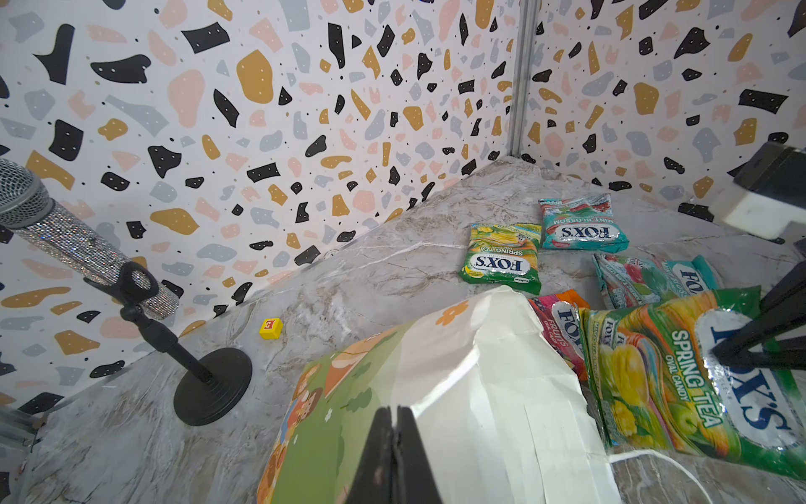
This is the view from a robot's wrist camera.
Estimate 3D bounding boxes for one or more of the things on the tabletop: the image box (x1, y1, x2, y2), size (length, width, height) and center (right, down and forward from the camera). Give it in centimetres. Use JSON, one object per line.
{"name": "small yellow cube", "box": [259, 318, 283, 339], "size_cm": [3.0, 2.7, 1.9], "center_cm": [-22.9, 13.1, 48.6]}

